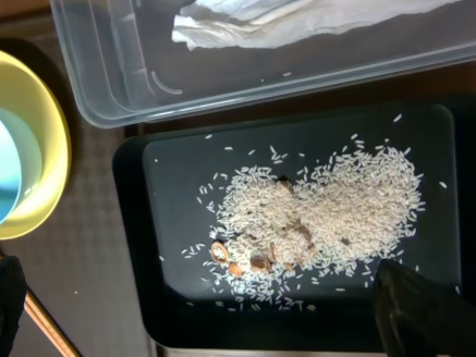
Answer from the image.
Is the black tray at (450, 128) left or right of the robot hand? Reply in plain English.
To reach the black tray at (450, 128), the hand has to go right.

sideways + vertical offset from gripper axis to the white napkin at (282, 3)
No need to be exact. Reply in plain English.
To line the gripper up with the white napkin at (282, 3) in its own frame, it should move 6 centimetres right and 7 centimetres up.

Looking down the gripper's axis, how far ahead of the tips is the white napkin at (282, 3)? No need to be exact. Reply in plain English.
In the pointing direction, the distance still to close between the jaws and the white napkin at (282, 3) is 20 centimetres.

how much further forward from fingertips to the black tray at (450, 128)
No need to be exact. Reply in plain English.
Only counting the approach direction, the black tray at (450, 128) is forward of the fingertip plane by 18 centimetres.

